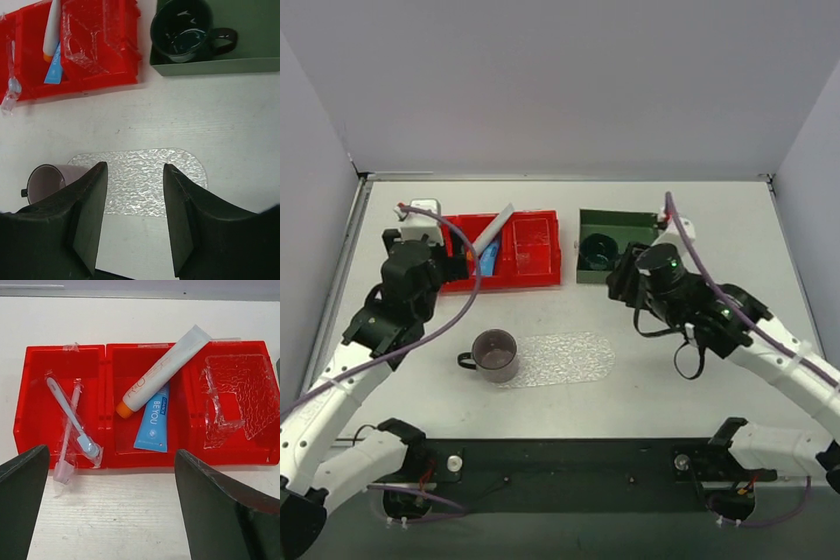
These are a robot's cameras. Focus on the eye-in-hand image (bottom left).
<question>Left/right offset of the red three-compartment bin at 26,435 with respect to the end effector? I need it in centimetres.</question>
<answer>left by 12.5</answer>
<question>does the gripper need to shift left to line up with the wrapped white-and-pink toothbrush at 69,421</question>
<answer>Yes.</answer>
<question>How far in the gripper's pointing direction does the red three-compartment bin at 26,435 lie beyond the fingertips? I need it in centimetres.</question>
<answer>13.7</answer>
